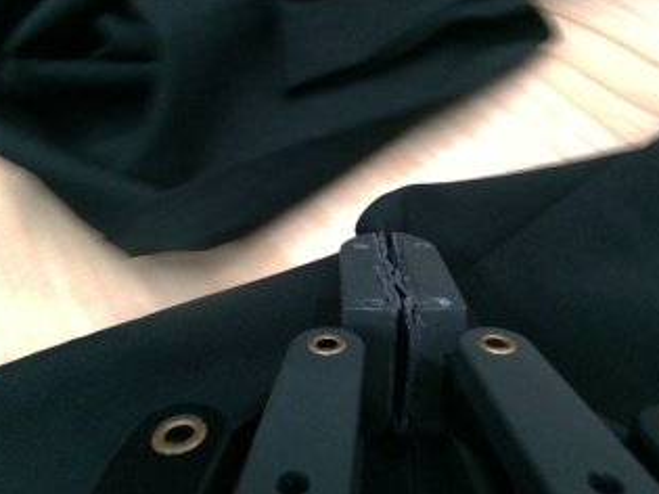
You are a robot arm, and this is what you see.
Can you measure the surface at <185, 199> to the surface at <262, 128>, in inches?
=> Somewhere around 1.8 inches.
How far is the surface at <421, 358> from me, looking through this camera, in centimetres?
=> Depth: 7.5 centimetres.
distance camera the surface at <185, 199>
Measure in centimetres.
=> I'd say 14.2 centimetres.
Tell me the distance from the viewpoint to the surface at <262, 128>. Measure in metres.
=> Maybe 0.170 metres.
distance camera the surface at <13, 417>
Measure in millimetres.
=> Estimated at 114 millimetres.
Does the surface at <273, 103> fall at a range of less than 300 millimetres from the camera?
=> Yes.
